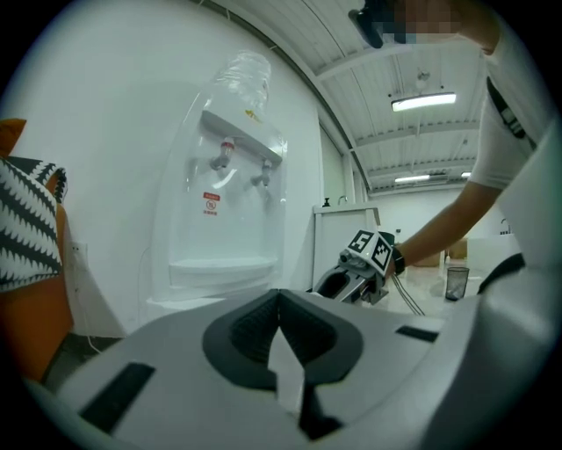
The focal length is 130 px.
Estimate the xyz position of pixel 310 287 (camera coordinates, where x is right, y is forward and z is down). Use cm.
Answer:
(24.3, 101.6, 51.9)

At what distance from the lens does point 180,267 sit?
166mm

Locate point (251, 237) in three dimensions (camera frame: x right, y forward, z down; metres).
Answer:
(-0.071, 0.317, 0.031)

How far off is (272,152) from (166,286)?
1.242ft

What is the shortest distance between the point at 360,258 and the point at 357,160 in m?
3.916

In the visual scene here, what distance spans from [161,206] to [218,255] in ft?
0.454

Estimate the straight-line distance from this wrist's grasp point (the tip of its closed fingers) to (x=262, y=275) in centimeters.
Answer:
19.7

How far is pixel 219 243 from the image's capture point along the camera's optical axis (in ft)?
0.831

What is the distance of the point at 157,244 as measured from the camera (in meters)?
0.149

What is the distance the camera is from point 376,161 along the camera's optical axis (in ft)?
10.453

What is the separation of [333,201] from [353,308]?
6.918ft

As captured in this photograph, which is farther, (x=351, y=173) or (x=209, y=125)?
(x=351, y=173)

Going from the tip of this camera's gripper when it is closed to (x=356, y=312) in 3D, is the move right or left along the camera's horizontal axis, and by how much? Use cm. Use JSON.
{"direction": "right", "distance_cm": 3.8}

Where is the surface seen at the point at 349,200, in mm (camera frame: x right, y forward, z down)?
(1453, 2620, -512)

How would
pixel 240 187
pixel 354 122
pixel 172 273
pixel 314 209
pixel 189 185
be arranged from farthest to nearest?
pixel 354 122 > pixel 314 209 > pixel 240 187 > pixel 189 185 > pixel 172 273

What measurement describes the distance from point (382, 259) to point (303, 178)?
35.82 inches

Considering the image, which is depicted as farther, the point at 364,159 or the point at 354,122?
the point at 364,159

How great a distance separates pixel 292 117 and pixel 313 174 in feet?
1.825

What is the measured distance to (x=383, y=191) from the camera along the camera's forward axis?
4433 millimetres

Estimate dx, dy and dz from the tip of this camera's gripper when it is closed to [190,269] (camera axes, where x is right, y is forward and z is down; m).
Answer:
(-0.146, 0.064, 0.015)

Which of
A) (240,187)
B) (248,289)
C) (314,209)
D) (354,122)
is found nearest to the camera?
(248,289)

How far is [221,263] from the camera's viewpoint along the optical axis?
22.7cm

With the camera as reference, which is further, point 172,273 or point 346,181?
point 346,181

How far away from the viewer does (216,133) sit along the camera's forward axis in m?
0.241

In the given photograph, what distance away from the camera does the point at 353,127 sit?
7.279ft

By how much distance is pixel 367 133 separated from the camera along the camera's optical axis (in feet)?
7.469

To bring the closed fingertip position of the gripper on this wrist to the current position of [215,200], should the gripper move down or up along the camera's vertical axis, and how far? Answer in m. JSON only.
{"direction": "up", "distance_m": 0.102}
